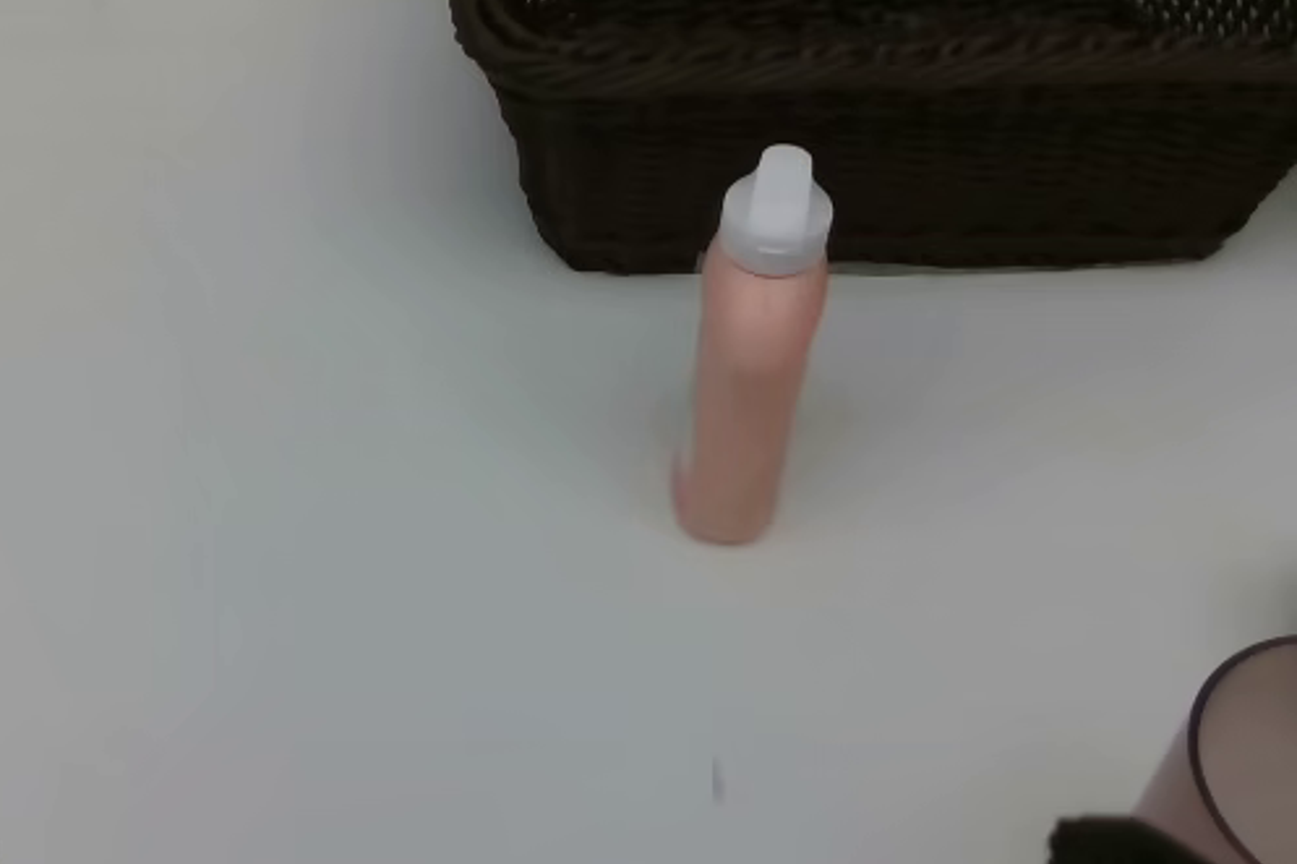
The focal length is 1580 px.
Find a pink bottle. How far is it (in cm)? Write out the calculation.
Location: (765, 259)
Edge pixels: (700, 337), (806, 352)
Apparent size = √((806 - 700)² + (352 - 337)²) = 107 px
Actual size ≈ 2.7 cm
Depth = focal length × actual size / apparent size = 1580 × 2.7 / 107 = 39.9 cm
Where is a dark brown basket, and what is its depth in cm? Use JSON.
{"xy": [1026, 58], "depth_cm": 45.7}
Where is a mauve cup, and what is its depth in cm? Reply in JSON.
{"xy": [1225, 784], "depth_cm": 32.4}
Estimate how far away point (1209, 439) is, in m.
0.494
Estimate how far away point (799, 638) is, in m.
0.445
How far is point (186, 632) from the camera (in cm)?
44.6
